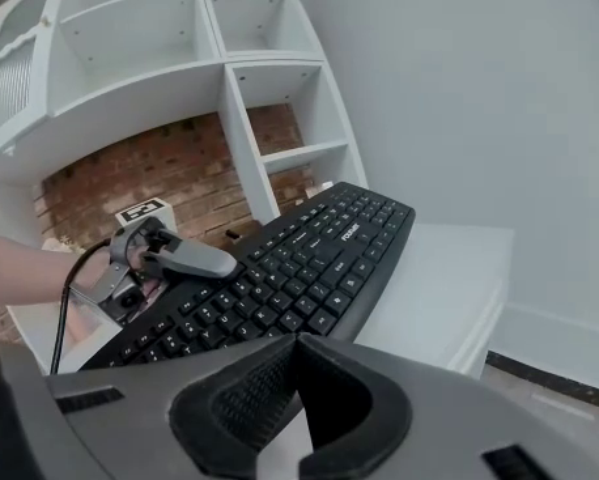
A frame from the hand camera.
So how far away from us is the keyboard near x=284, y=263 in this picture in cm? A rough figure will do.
About 19 cm.
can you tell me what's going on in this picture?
a black keyboard is tilted in front of a white shelving unit with a brick-patterned back. a person's arm reaches in from the left by a grey gripper-like device, and a dark grey gripper fills the bottom of the view. there's a plain pale wall on the right.
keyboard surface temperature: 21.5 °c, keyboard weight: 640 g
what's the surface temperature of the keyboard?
21.5 °c
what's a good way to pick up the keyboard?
grip it by an edge, avoiding the keys
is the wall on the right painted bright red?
no, it's a pale grey or white colour.
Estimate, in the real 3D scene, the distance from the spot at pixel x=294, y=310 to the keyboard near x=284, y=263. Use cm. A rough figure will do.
Approximately 5 cm.
